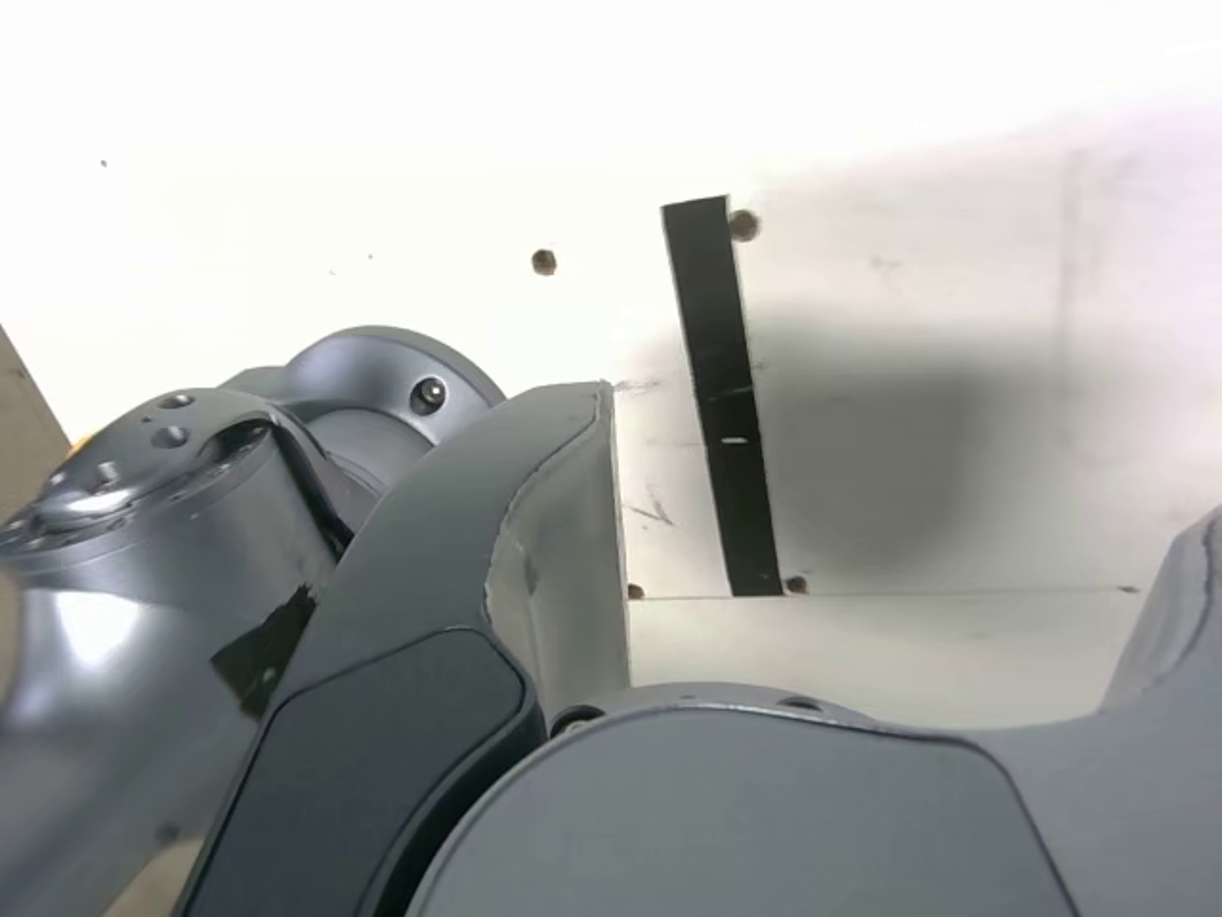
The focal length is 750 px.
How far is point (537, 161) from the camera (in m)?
0.226
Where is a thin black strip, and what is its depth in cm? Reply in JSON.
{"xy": [726, 394], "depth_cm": 25.0}
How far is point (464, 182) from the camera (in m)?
0.234
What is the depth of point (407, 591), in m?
0.079
